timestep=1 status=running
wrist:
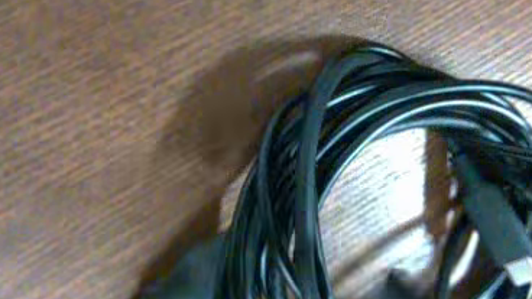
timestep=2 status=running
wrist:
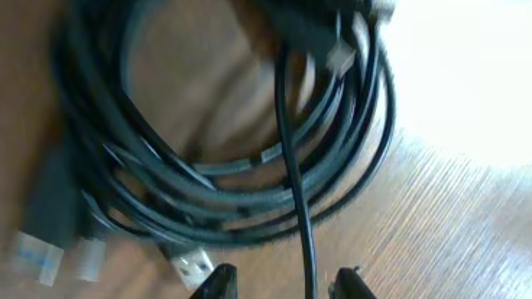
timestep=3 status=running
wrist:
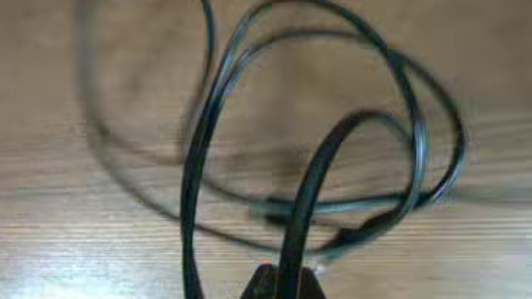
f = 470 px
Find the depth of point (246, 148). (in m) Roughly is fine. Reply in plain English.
Looking through the camera, point (246, 148) is about 0.23 m away.
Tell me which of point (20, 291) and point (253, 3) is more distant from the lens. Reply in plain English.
Of point (20, 291) and point (253, 3), the more remote from the camera is point (20, 291).
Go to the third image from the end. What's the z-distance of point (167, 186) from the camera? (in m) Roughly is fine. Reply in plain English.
Along the camera's viewing axis, point (167, 186) is 0.12 m out.
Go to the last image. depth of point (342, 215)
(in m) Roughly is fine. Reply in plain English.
The camera sees point (342, 215) at a depth of 0.23 m.
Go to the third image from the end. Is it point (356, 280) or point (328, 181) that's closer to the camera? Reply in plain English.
Comparing how far point (356, 280) and point (328, 181) are from the camera, the nearer is point (328, 181).
